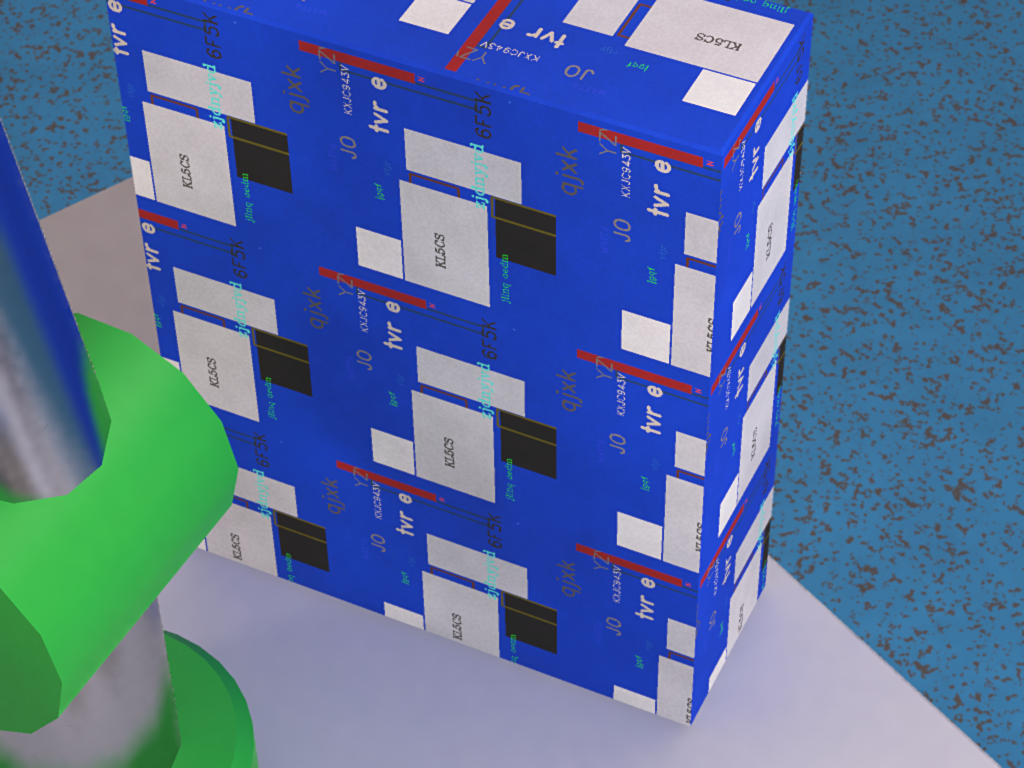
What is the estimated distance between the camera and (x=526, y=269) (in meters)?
0.618

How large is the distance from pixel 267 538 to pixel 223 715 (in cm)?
7.9

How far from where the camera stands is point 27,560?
56.5cm

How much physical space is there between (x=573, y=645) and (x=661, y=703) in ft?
0.094

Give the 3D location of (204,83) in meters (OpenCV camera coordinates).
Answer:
(-0.073, -0.072, 0.625)

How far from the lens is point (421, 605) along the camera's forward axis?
728 millimetres

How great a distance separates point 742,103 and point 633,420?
9.5cm

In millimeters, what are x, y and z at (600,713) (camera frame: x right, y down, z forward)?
(24, 90, 715)

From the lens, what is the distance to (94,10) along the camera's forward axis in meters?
1.996

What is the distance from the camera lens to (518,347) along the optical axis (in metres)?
0.638

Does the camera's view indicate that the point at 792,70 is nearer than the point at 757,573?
Yes

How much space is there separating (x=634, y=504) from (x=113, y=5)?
17.8 centimetres

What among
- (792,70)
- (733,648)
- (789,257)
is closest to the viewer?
(792,70)

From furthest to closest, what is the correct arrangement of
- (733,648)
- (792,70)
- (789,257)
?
1. (733,648)
2. (789,257)
3. (792,70)

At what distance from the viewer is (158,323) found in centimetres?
69.6

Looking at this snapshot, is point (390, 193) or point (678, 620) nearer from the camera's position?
point (390, 193)

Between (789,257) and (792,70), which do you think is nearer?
(792,70)

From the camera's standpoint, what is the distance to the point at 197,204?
65.6 centimetres

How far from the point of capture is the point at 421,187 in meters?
0.615

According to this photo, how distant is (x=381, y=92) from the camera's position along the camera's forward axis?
60.0 centimetres

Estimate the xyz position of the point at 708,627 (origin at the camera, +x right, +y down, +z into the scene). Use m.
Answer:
(0.052, 0.065, 0.694)

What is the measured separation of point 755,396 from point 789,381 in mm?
1048

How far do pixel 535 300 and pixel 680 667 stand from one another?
12.5 centimetres
